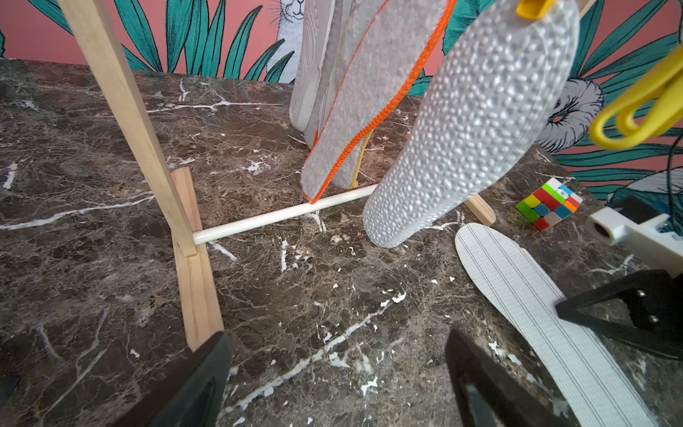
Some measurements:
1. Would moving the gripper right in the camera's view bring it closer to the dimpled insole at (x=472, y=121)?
yes
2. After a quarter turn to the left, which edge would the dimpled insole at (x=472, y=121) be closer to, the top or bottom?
top
